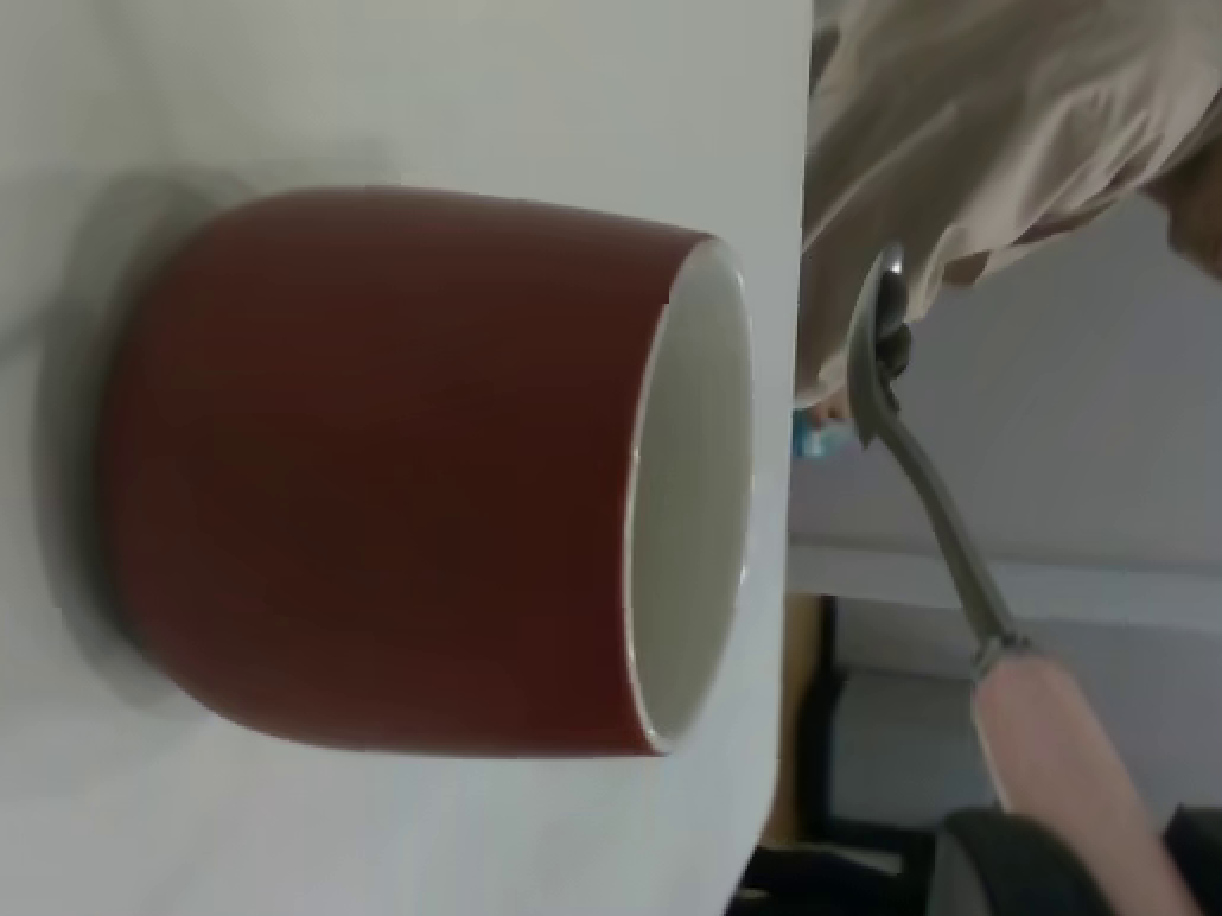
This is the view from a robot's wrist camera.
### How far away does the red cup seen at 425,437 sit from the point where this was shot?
Approx. 203 millimeters.

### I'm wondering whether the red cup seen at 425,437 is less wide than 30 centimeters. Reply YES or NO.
YES.

